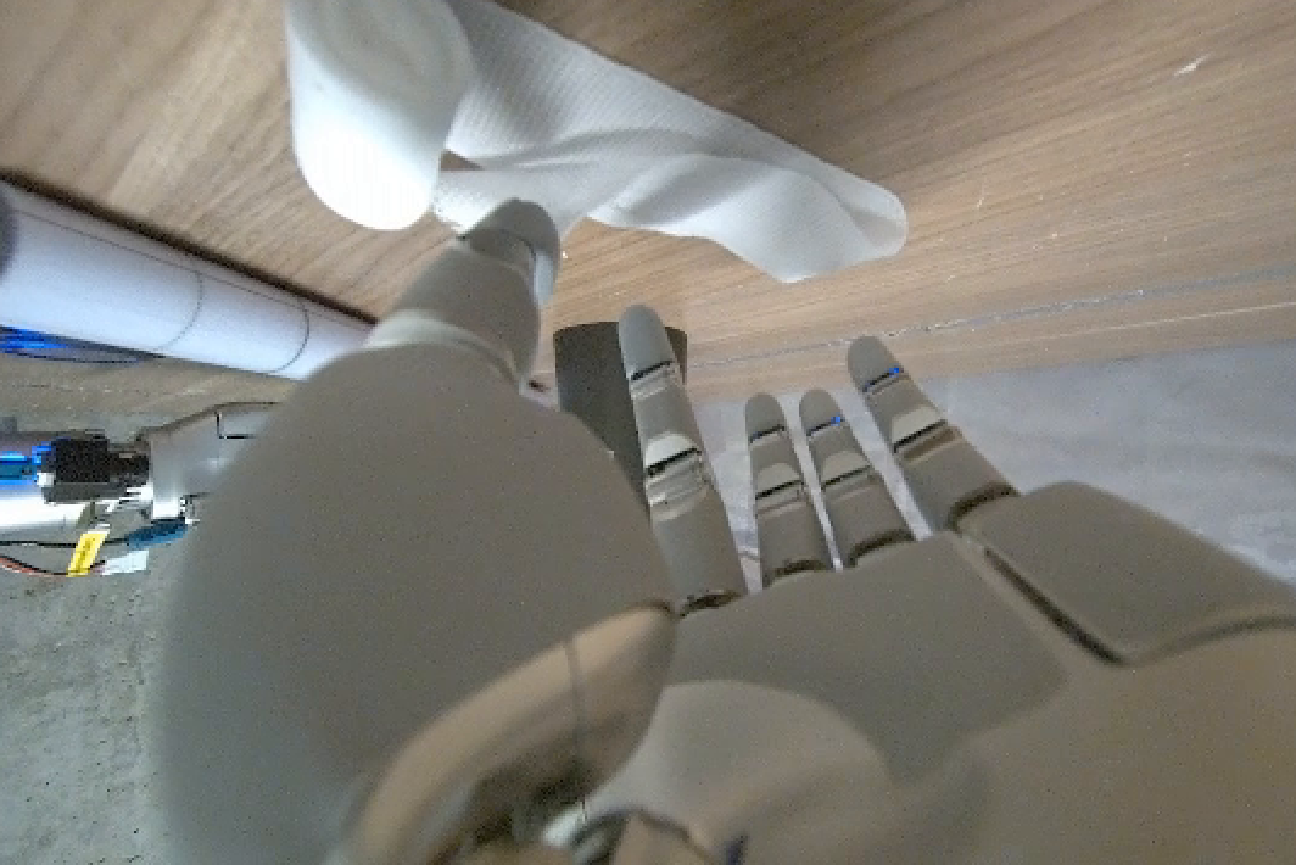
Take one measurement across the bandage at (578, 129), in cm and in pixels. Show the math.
Actual size ≈ 11.9 cm
Edge pixels: (290, 93), (824, 161)
Size in the image = √((824 - 290)² + (161 - 93)²) = 538 px
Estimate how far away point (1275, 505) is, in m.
0.459
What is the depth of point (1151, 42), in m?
0.115
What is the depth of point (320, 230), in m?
0.186
